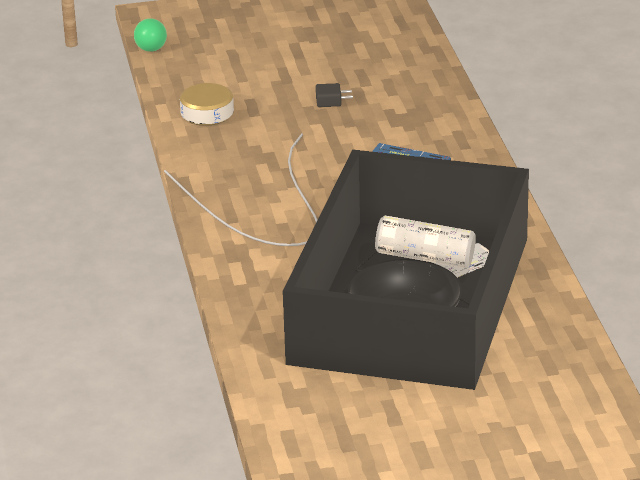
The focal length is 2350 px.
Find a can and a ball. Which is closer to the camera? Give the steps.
Can: at (425, 241), depth ≈ 326.2 cm
Ball: at (150, 35), depth ≈ 390.7 cm
Depths: 326.2 < 390.7
Answer: can
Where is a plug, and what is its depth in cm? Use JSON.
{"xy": [330, 95], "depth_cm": 375.2}
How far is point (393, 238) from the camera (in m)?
3.271
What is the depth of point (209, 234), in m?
3.451
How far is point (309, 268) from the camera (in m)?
3.182
